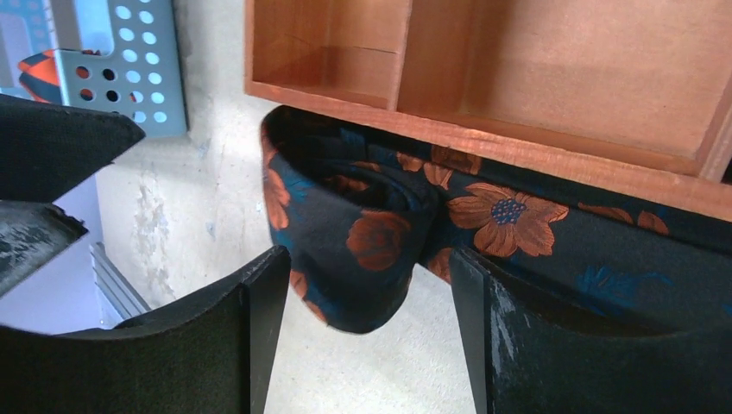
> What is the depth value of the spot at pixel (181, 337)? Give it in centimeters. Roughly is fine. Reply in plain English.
About 6 cm from the camera.
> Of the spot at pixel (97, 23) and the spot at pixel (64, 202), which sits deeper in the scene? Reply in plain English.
I'd go with the spot at pixel (64, 202).
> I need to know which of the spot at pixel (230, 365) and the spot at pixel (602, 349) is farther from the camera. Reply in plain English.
The spot at pixel (230, 365) is more distant.
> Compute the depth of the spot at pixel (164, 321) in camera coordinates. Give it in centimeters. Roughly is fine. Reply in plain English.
Roughly 7 cm from the viewpoint.
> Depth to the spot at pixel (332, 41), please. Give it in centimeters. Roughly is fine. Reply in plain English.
19 cm or so.
